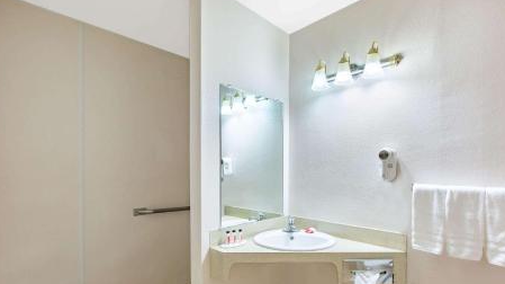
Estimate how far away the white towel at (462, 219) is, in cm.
128.5
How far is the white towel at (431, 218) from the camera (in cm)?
139.6
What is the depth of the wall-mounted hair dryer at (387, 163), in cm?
158.6
